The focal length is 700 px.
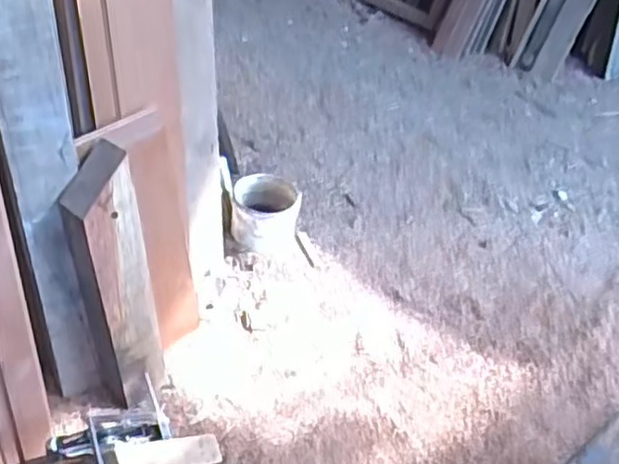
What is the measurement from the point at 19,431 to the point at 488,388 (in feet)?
3.477

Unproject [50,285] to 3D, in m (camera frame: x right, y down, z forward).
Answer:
(-0.497, 0.102, 1.301)

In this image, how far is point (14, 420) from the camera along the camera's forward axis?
1.285 metres

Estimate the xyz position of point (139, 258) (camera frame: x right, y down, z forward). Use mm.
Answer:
(-334, 53, 1350)

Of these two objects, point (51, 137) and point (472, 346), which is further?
point (472, 346)

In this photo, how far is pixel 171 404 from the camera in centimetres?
153.8

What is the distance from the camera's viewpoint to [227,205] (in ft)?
6.363

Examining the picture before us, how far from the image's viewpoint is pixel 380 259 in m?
2.055

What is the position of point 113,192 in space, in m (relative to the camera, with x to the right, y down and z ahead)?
(-0.354, -0.072, 1.247)

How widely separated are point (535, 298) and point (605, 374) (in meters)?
0.336

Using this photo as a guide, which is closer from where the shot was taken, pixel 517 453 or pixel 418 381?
pixel 517 453

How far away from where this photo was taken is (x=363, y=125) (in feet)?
8.584

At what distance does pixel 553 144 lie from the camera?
2.691 m

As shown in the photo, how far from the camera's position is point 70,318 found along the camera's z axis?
4.515 feet

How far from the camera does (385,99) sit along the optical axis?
2844mm

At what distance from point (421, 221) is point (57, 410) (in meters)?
1.243

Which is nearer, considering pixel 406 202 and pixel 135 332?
pixel 135 332

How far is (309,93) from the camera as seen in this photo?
9.204 ft

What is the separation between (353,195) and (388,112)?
0.606 m

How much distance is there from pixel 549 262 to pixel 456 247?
26.6cm

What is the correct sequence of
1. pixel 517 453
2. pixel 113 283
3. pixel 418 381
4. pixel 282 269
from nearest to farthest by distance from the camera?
pixel 113 283, pixel 517 453, pixel 418 381, pixel 282 269

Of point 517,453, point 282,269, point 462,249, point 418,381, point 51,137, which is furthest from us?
point 462,249

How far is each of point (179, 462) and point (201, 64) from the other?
81.3cm
